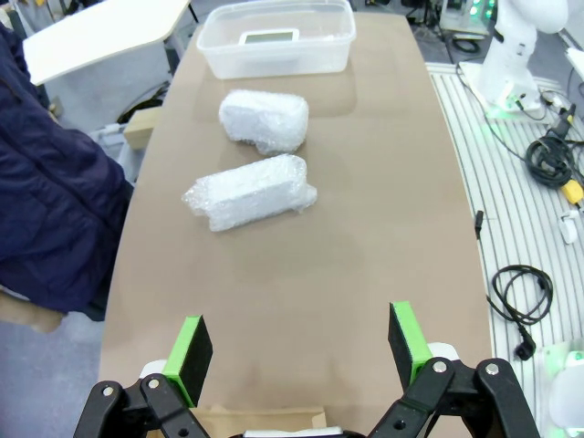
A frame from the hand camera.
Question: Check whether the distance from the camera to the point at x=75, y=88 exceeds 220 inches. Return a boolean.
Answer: false

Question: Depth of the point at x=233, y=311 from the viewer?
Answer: 18.1 inches

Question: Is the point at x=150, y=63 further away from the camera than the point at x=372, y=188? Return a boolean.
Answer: true

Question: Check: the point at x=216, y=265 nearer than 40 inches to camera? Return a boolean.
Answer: true

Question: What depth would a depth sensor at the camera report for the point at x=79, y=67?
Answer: 33.8 inches

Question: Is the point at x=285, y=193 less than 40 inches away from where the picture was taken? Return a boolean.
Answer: true

